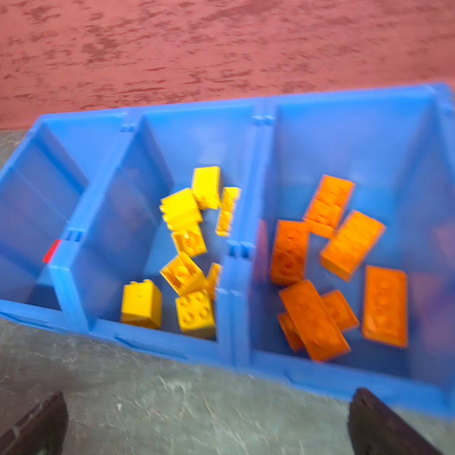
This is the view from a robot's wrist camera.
Query: If the frame were rotated by one half-turn, where would the orange brick at (385, 298) sit relative to the yellow brick at (141, 295), right or left?
Result: left
Query: If one sentence says the orange brick at (385, 298) is not left of centre and another says the orange brick at (385, 298) is not right of centre, which sentence is correct, the first or the second?
Result: the first
Query: Which side of centre would the yellow brick at (141, 295) appear on in a copy of this photo wrongly mirrored left-to-right once, right or left?
Result: right
